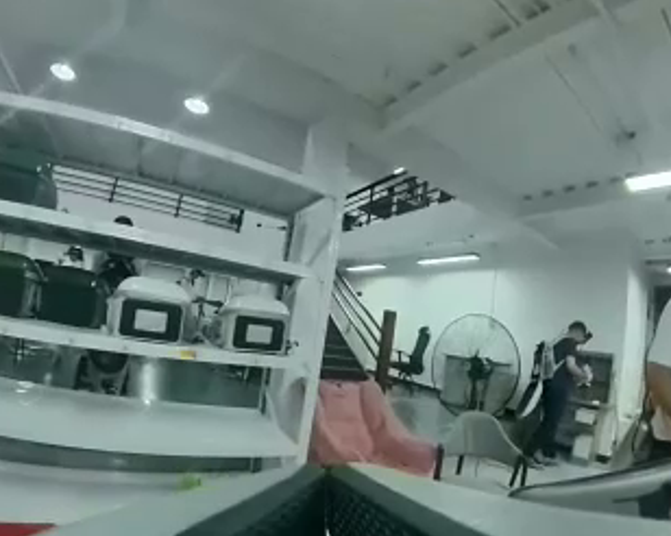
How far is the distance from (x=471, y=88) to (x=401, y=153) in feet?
2.85

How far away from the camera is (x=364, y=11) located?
1.68 metres

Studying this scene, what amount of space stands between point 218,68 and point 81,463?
2.58m

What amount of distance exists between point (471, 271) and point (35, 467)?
5.76 meters

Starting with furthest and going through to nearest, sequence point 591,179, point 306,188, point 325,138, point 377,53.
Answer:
point 591,179 > point 325,138 > point 377,53 > point 306,188

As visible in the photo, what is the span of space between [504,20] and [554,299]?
149.53 inches

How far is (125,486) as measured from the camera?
1346 mm

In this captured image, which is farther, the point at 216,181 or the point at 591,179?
the point at 591,179

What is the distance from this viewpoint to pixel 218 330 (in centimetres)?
139.6

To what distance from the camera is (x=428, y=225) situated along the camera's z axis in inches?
197.85

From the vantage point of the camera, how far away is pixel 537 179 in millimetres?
3109

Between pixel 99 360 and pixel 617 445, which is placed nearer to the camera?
pixel 99 360

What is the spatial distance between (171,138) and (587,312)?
4.80 meters

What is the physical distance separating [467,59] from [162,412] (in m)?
2.68

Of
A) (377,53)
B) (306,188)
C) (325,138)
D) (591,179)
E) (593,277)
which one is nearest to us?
(306,188)

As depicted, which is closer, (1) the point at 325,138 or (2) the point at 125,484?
(2) the point at 125,484

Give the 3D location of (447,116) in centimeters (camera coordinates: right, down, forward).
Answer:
(89.3, -122.4, 248.9)

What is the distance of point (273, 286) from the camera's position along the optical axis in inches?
81.92

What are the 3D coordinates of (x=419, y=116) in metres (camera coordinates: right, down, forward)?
(0.600, -1.097, 2.264)

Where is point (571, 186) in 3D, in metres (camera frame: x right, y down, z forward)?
(2.457, -0.902, 3.022)

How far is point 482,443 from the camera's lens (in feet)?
5.80

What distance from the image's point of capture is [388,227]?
5714 mm

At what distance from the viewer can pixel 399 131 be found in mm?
2481
